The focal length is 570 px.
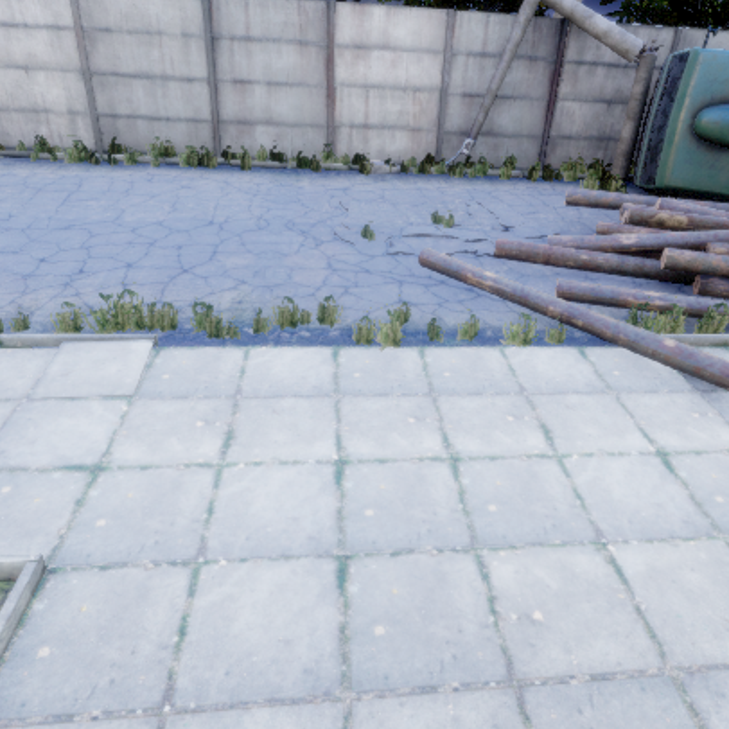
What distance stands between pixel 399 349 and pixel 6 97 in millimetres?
13103

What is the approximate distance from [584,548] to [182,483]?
321 centimetres

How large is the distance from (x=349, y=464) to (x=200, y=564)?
1462 mm

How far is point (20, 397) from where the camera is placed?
19.0ft

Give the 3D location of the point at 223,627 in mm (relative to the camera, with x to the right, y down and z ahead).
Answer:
(-871, 1640, 3785)

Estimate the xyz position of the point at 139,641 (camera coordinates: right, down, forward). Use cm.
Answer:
(-136, 167, 370)

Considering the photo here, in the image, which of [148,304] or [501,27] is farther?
[501,27]

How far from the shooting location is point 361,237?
1002 centimetres

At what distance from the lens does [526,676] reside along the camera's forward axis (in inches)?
139

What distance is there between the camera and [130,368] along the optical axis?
20.3 ft

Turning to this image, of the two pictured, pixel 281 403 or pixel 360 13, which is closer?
pixel 281 403

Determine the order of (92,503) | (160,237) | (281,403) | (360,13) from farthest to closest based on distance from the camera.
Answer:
(360,13)
(160,237)
(281,403)
(92,503)

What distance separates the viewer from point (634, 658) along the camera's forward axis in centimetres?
363

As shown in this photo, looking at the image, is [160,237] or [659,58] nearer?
[160,237]

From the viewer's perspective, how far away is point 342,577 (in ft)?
13.5

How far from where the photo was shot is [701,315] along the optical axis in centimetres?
753

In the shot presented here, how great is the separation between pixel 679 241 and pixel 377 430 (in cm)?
634

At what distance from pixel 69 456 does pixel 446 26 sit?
43.7 feet

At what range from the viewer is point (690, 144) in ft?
37.1

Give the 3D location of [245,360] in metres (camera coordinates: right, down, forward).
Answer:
(-1.31, -0.07, 6.51)

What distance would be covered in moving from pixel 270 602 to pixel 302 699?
0.68 meters

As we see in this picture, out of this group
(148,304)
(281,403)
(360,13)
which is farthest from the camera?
(360,13)

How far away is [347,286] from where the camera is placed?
27.3 ft
